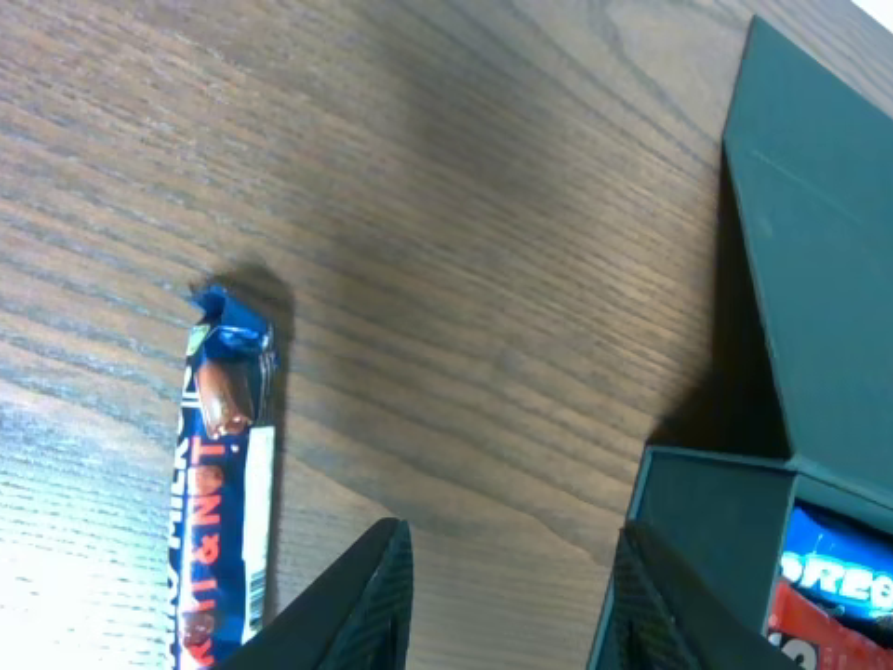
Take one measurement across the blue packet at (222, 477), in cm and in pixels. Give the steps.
Real size ≈ 2.8 cm
Opposite edges: (174, 475), (270, 480)
Size in the image = sqrt((270 - 174)^2 + (480 - 475)^2) = 96 px
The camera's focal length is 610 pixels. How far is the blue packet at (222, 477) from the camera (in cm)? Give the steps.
Distance from the camera = focal length * real size / size in the image = 610 * 2.8 / 96 = 17.8 cm
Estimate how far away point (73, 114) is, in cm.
19.5
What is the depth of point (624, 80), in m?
0.289
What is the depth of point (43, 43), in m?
0.193
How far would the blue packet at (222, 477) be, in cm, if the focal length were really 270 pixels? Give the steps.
Distance from the camera = focal length * real size / size in the image = 270 * 2.8 / 96 = 7.9 cm
